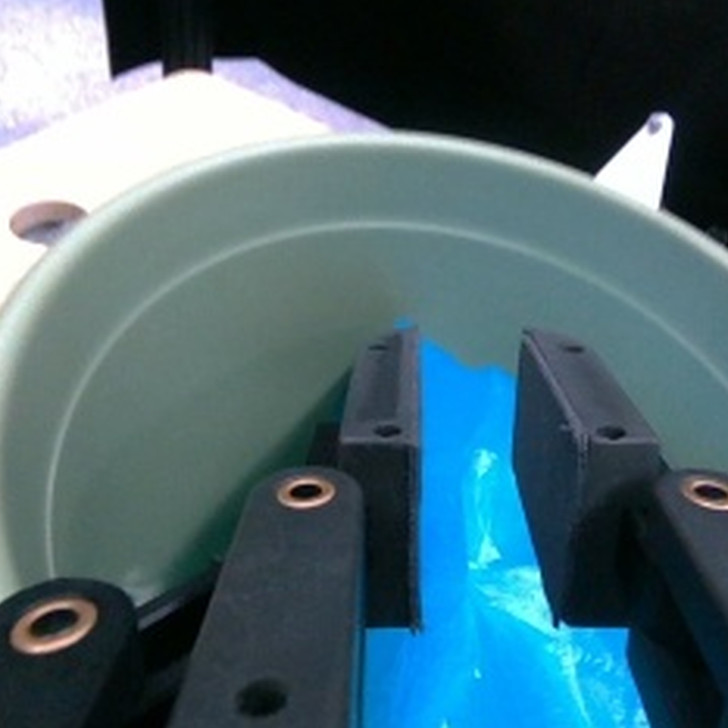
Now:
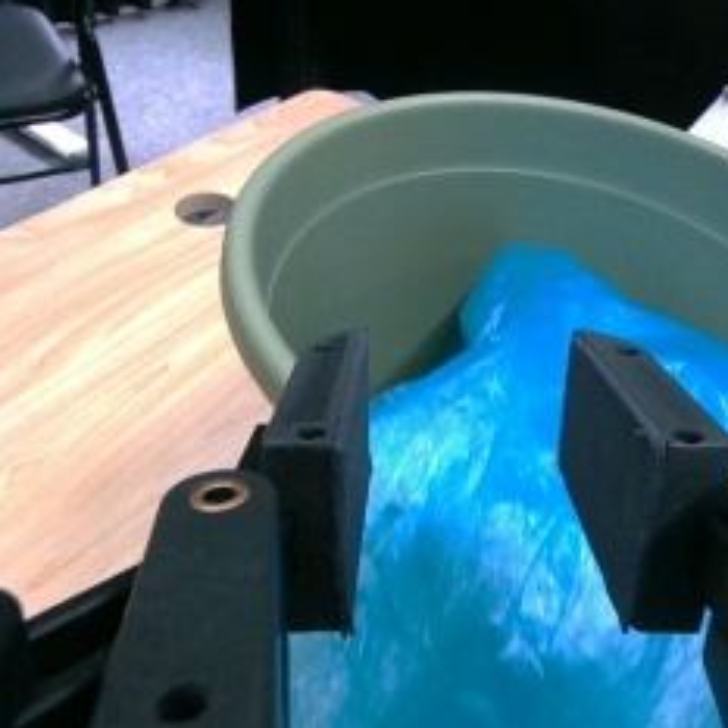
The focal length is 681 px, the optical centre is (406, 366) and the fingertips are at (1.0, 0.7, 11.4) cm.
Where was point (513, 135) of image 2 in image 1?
[411, 185]
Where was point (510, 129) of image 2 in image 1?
[408, 177]
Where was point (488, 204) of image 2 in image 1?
[381, 265]
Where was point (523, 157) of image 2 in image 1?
[423, 210]
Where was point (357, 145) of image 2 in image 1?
[224, 195]
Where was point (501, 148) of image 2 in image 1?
[396, 199]
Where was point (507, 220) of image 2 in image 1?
[404, 282]
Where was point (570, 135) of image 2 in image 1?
[478, 186]
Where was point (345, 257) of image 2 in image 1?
[194, 348]
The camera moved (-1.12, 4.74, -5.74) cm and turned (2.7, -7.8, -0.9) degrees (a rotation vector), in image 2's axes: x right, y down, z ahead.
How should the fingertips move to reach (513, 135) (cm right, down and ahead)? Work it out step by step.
Same point in image 1: (411, 185)
Lens distortion: small
Corrected for the turn = (411, 185) rotated by (-2.7, 7.8, 0.9) degrees = (506, 218)
Shift in y = 218 - 135 = 83 px
Pixels from centre = 218 - 366 = -148 px
Depth = (focal length · move down - pixels from centre · move ahead) / shift = (681 · 4.74 - (-148) · (-5.74)) / 83 = (3227.94 - 849.52) / 83 = 2378.42 / 83 = 28.7 cm
Right of the camera = (x - centre x) · depth / focal length = (513 - 406) · 28.7 / 681 = 4.5 cm
Down from the camera = (y - centre y) · depth / focal length = (135 - 366) · 28.7 / 681 = -9.7 cm
Offset = (right, down, depth) - fingertips = (4.5, -9.7, 28.7) - (1.0, 0.7, 11.4) = (3.5, -10.4, 17.3) cm
Between the fingers? no
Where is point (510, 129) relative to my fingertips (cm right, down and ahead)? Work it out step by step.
Same point in image 1: (408, 177)
Lens distortion: small
Corrected for the turn = (408, 177) rotated by (-2.7, 7.8, 0.9) degrees = (503, 210)
Shift in y = 210 - 129 = 81 px
Pixels from centre = 210 - 366 = -156 px
Depth = (focal length · move down - pixels from centre · move ahead) / shift = (681 · 4.74 - (-156) · (-5.74)) / 81 = (3227.94 - 895.44) / 81 = 2332.5 / 81 = 28.8 cm
Right of the camera = (x - centre x) · depth / focal length = (510 - 406) · 28.8 / 681 = 4.4 cm
Down from the camera = (y - centre y) · depth / focal length = (129 - 366) · 28.8 / 681 = -10.0 cm
Offset = (right, down, depth) - fingertips = (4.4, -10.0, 28.8) - (1.0, 0.7, 11.4) = (3.4, -10.7, 17.4) cm
Between the fingers? no
